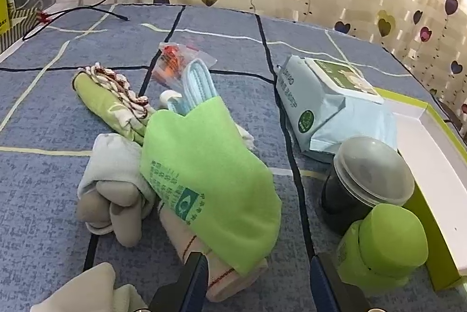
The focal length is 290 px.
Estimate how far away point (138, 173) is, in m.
0.18
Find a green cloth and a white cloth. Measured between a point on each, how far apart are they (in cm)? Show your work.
Green cloth: pixel (196, 162), depth: about 16.5 cm
White cloth: pixel (225, 282), depth: about 15.4 cm
Gap across the image: about 6.9 cm
Depth gap = 16.5 - 15.4 = 1.1 cm
Straight-line distance = sqrt(gap across the image^2 + depth gap^2) = sqrt(6.9^2 + 1.1^2) = 7.0 cm
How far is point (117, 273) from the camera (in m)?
0.17
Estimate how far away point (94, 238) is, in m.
0.18
